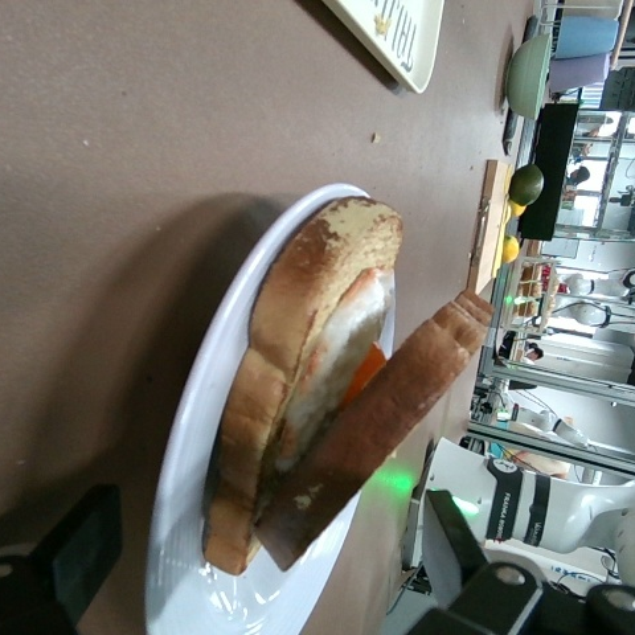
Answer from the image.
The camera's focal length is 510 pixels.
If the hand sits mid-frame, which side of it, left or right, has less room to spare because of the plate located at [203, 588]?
left
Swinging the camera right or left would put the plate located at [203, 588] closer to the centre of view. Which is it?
left
